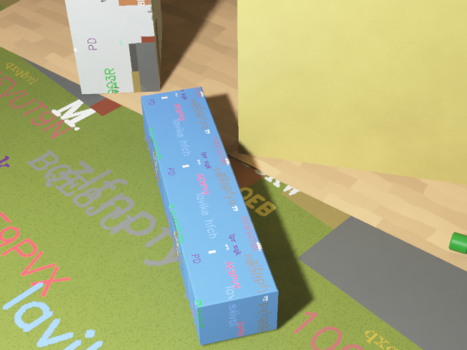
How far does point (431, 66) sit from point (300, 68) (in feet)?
0.260

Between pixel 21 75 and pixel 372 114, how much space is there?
0.291m

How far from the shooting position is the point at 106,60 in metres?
0.564

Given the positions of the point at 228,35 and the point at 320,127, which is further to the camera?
the point at 228,35

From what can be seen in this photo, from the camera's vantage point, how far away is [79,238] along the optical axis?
0.475 meters

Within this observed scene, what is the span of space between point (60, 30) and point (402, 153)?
0.324 m

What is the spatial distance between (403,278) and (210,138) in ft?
0.491

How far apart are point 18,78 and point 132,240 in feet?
0.681

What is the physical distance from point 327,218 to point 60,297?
6.85 inches

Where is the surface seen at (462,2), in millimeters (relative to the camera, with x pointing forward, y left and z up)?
(419, -128, 96)

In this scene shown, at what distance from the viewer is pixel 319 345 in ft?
1.358

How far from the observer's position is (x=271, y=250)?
1.529ft

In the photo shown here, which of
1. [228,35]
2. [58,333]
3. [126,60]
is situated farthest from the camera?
[228,35]

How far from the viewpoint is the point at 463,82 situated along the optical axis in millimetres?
453

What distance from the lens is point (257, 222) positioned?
0.484 m

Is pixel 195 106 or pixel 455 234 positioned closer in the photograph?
pixel 455 234

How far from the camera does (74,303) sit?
437 mm

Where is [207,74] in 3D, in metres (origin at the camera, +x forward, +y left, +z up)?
(0.602, 0.021, 0.080)

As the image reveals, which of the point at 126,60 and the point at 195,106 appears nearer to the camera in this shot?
the point at 195,106

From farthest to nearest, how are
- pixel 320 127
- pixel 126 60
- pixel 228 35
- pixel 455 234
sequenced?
pixel 228 35 → pixel 126 60 → pixel 320 127 → pixel 455 234

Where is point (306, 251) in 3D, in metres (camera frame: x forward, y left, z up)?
(0.465, -0.045, -0.047)

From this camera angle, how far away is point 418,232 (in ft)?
1.554

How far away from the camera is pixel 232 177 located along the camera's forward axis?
46.1 centimetres
